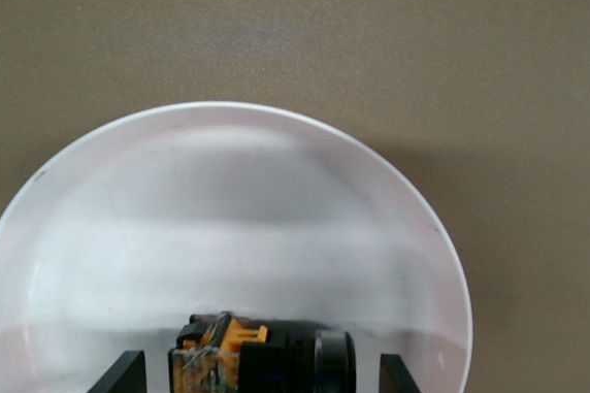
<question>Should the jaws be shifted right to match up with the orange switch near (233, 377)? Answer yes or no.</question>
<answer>no</answer>
